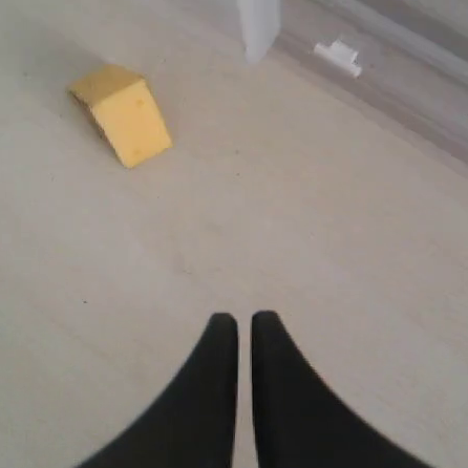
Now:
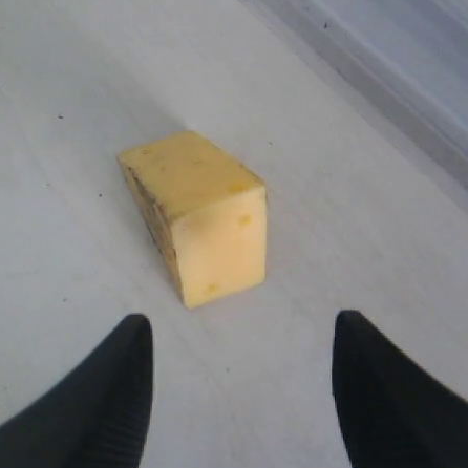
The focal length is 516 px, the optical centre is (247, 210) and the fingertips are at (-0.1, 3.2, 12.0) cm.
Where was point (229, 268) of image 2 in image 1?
[143, 137]
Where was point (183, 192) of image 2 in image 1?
[99, 93]
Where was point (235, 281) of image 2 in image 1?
[151, 146]
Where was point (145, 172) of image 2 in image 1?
[80, 91]
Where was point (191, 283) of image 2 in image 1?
[121, 150]
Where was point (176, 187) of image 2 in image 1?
[94, 91]
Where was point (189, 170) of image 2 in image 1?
[104, 83]
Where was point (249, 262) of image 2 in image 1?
[154, 132]
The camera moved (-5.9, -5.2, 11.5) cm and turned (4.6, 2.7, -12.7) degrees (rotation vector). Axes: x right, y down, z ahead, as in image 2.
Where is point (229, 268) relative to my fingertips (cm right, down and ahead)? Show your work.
Match in image 1: (143, 137)
Lens distortion: small
Corrected for the turn = (143, 137) rotated by (-4.6, -2.7, 12.7) degrees = (133, 154)
Disparity in y = 154 − 268 = -114 px
Pixels from centre = 154 − 210 = -56 px
Depth = (focal length × move down − pixels from centre × move ahead) ÷ disparity = (516 × (-5.2) − (-56) × 11.5) ÷ (-114) = (-2683.2 − (-644)) ÷ (-114) = -2039.2 ÷ (-114) = 17.9 cm
Right of the camera = (x − centre x) × depth ÷ focal length = (229 − 247) × 17.9 ÷ 516 = -0.6 cm
Down from the camera = (y − centre y) × depth ÷ focal length = (268 − 210) × 17.9 ÷ 516 = 2.0 cm
From the fingertips = (right, down, depth) − fingertips = (-0.6, 2.0, 17.9) − (-0.1, 3.2, 12.0) = (-0.5, -1.2, 5.9) cm
Between the fingers? no
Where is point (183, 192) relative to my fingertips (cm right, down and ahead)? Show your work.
Match in image 1: (99, 93)
Lens distortion: small
Corrected for the turn = (99, 93) rotated by (-4.6, -2.7, 12.7) degrees = (100, 102)
Disparity in y = 102 − 192 = -90 px
Pixels from centre = 102 − 210 = -108 px
Depth = (focal length × move down − pixels from centre × move ahead) ÷ disparity = (516 × (-5.2) − (-108) × 11.5) ÷ (-90) = (-2683.2 − (-1242)) ÷ (-90) = -1441.2 ÷ (-90) = 16.0 cm
Right of the camera = (x − centre x) × depth ÷ focal length = (183 − 247) × 16.0 ÷ 516 = -2.0 cm
Down from the camera = (y − centre y) × depth ÷ focal length = (192 − 210) × 16.0 ÷ 516 = -0.6 cm
From the fingertips = (right, down, depth) − fingertips = (-2.0, -0.6, 16.0) − (-0.1, 3.2, 12.0) = (-1.9, -3.8, 4.0) cm
Between the fingers? no
